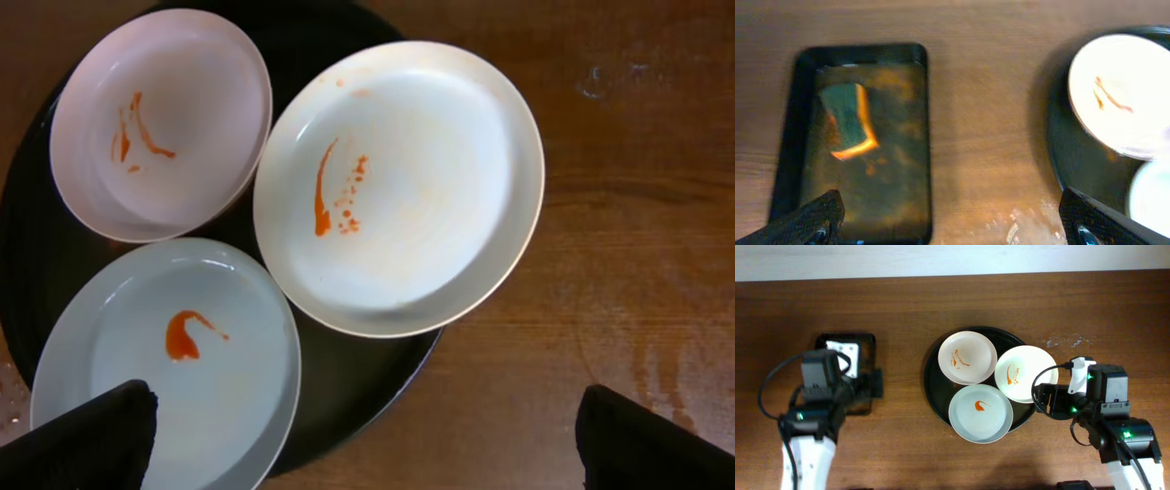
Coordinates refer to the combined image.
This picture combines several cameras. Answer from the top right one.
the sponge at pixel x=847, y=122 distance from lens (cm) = 29
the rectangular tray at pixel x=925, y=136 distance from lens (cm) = 31
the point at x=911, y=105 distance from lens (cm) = 33
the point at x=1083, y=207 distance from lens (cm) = 8
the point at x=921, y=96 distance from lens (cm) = 33
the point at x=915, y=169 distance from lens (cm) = 30
